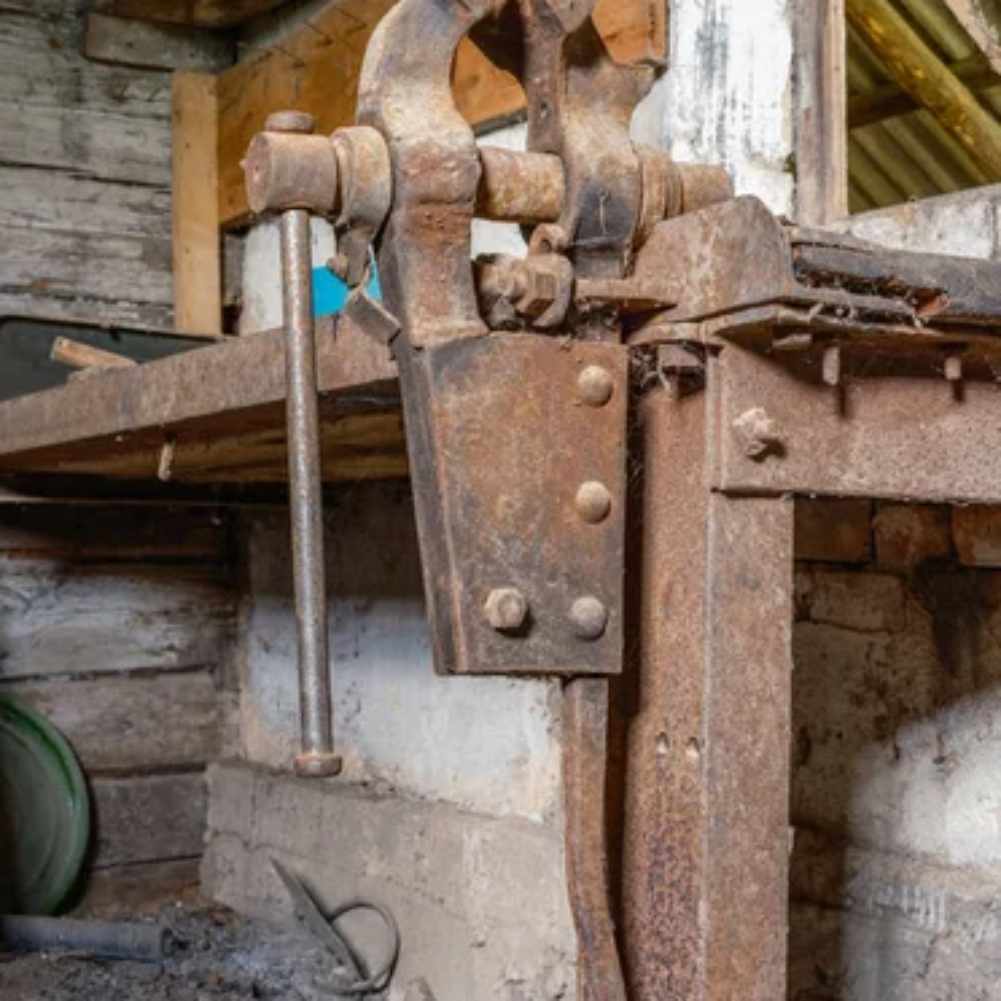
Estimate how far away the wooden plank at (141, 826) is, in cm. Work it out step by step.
Edge pixels: (95, 819), (205, 819)
Actual span ≈ 31.0 cm
Apparent span = 205 - 95 = 110 px
Focal length ≈ 1610 px
Distance = focal length * actual span / apparent span = 1610 * 31.0 / 110 = 453.7 cm
